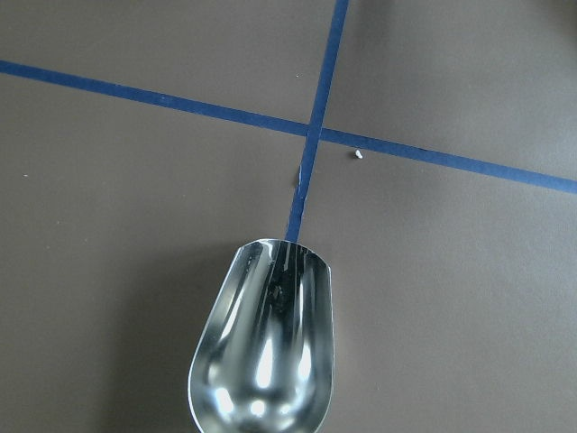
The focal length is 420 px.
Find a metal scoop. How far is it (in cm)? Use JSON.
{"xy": [261, 376], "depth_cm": 29.7}
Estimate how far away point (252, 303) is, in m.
0.30
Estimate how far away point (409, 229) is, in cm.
33.0
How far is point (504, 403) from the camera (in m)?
0.32
